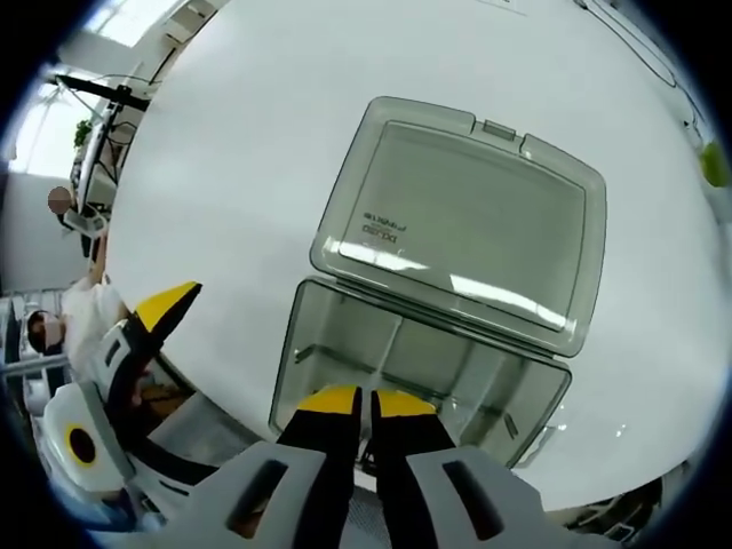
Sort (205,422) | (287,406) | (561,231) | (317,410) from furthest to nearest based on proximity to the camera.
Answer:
(205,422)
(287,406)
(561,231)
(317,410)

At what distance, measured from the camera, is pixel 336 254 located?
0.129m

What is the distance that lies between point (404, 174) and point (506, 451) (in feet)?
0.605

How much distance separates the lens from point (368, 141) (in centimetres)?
12.7

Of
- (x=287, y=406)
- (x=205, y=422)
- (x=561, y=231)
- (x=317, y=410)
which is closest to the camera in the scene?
(x=317, y=410)

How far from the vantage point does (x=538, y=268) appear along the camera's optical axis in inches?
4.29

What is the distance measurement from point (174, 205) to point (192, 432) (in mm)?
272

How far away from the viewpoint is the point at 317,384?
174 millimetres

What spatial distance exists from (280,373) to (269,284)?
0.256 feet

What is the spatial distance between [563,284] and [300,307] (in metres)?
0.149

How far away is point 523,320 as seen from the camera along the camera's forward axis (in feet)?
0.358

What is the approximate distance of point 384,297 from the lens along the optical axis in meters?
0.120

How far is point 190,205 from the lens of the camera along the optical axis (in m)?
0.208

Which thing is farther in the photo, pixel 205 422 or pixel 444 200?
pixel 205 422

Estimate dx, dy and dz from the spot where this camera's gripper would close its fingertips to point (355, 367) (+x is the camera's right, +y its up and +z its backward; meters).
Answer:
(-0.013, -0.001, -0.040)

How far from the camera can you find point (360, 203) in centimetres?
13.2

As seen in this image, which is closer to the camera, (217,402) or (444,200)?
(444,200)

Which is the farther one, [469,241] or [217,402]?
[217,402]

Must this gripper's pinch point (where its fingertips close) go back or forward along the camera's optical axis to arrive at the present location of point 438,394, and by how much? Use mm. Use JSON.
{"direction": "forward", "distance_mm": 25}

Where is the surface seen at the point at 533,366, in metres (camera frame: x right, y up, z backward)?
(0.112, -0.058, -0.127)

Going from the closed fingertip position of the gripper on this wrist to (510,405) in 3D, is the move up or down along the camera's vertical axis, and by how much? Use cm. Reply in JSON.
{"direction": "down", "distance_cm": 2.8}

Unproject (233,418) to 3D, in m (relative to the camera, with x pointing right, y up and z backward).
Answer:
(-0.156, -0.162, -0.219)

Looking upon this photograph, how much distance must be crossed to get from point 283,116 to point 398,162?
133 millimetres

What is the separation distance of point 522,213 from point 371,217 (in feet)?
0.282

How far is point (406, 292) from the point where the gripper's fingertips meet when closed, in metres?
0.058

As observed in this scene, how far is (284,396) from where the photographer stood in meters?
0.137

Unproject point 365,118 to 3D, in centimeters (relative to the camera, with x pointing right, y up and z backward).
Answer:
(-0.1, 9.9, -12.4)
